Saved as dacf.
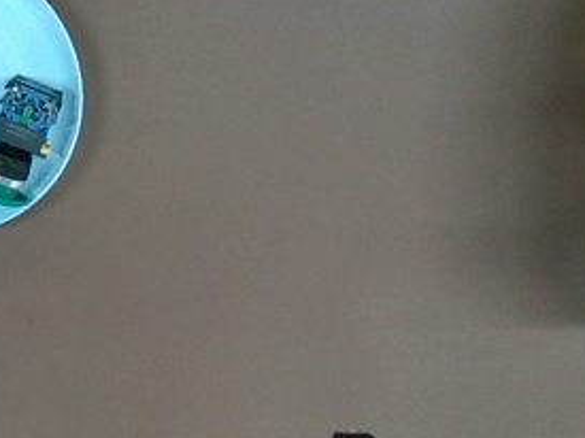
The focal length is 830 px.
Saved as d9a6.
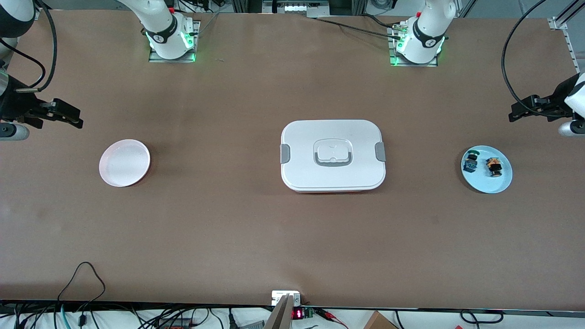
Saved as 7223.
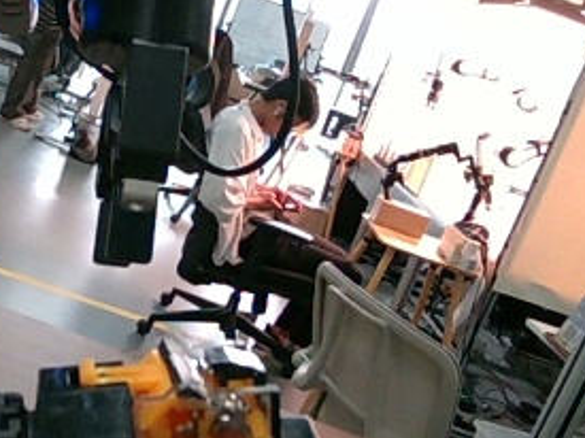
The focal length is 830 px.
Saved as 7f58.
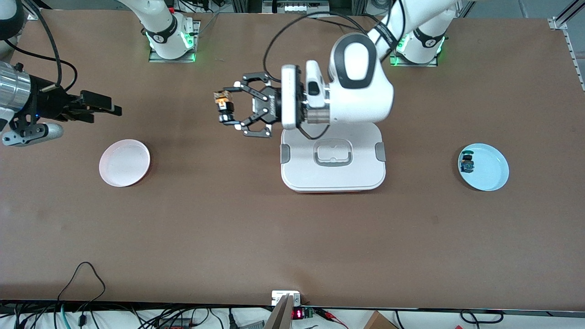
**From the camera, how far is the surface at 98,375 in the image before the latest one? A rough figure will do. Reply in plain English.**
Around 150 millimeters.

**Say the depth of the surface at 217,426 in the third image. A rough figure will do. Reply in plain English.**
About 144 millimeters from the camera.

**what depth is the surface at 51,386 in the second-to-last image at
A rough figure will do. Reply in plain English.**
I'd estimate 145 millimeters.

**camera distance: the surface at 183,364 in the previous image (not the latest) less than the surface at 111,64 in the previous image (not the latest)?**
yep

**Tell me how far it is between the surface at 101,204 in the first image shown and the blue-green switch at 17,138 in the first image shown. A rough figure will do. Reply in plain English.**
The distance is about 76 millimeters.

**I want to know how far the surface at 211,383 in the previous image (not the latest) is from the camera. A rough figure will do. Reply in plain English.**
147 millimeters from the camera.

